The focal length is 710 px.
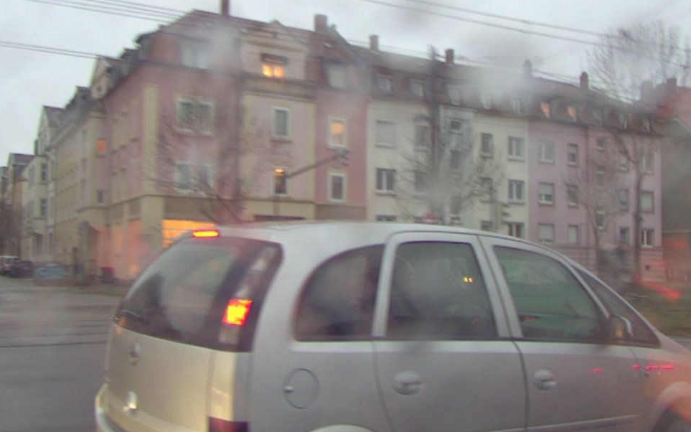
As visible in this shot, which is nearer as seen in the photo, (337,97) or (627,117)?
(627,117)

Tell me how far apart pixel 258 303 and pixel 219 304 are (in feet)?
0.57

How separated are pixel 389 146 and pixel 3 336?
40.3 meters

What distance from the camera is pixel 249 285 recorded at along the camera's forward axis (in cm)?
281

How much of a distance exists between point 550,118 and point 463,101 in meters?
9.05

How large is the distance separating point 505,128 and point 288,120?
1903 cm

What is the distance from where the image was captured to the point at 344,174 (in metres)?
46.8

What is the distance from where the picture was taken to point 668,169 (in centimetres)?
6972

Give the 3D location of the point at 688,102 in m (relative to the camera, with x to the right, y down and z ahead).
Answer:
(14.02, -4.45, 30.72)

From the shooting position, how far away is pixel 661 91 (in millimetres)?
28889

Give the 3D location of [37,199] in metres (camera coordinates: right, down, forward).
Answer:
(-31.71, -1.62, 70.19)

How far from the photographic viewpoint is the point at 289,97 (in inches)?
1719

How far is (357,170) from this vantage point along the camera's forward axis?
47.4 meters

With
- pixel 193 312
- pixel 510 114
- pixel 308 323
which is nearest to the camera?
pixel 193 312

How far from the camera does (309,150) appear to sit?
145 feet

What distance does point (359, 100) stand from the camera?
4765cm

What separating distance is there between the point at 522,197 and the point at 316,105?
738 inches

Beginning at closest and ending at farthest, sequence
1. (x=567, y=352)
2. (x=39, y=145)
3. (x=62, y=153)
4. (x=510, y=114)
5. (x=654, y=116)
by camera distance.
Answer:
(x=567, y=352), (x=654, y=116), (x=510, y=114), (x=62, y=153), (x=39, y=145)

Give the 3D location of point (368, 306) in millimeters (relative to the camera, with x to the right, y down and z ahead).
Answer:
(95, 385, 3134)

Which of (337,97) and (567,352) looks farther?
(337,97)

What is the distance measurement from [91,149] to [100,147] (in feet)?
2.11

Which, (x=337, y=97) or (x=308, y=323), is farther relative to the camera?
(x=337, y=97)

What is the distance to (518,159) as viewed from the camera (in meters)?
55.3
